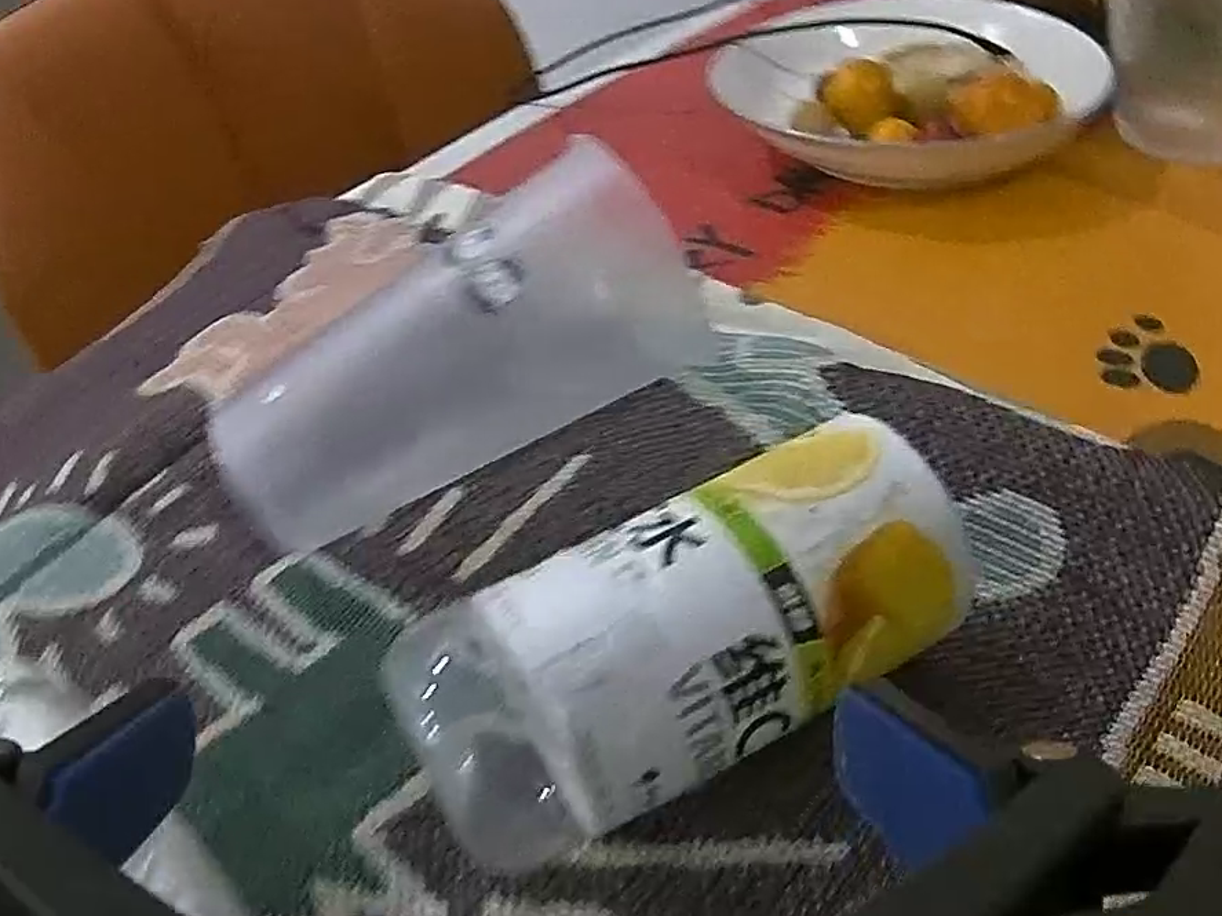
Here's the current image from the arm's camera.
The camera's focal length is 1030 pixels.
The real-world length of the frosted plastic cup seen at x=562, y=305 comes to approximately 0.152 m.
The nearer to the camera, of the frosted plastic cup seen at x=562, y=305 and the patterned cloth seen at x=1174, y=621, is the patterned cloth.
